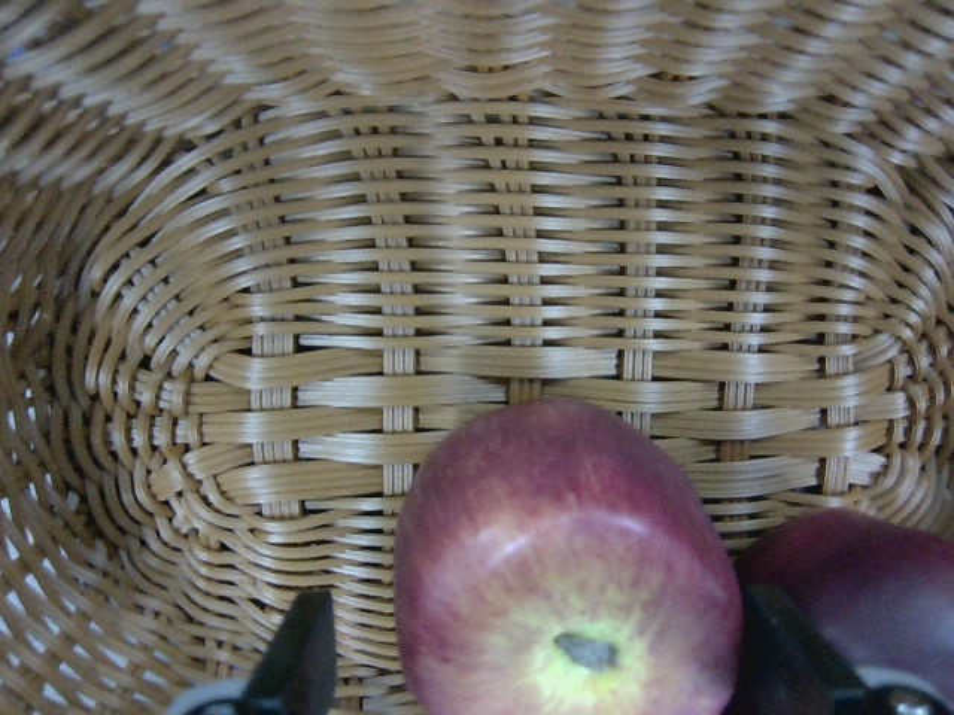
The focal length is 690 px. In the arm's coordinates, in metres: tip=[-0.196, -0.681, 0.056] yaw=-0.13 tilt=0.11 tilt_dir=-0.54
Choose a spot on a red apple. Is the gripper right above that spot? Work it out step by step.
Red apple: at (872, 580)
Spot straight below the gripper: (531, 606)
Offset right in the picture ≈ 0.082 m
Offset up in the picture ≈ 0.002 m
Picture right, in the arm's axes = (cos(yaw), sin(yaw)) = (cos(-0.13), sin(-0.13)) = (0.992, -0.130)
Picture up, in the arm's axes = (-sin(yaw), cos(yaw)) = (0.130, 0.992)
Move = offset right · picture right + offset up · picture up = 0.082 · (0.992, -0.130) + 0.002 · (0.130, 0.992) = (0.082, -0.009) m
Goal = tip + move = (-0.196, -0.681) + (0.082, -0.009) = (-0.114, -0.690) m
Length of the move = √(0.082² + (-0.009)²) = 0.082 m
Lined up (within 0.02 m)? 0.082 ≥ 0.02, so no
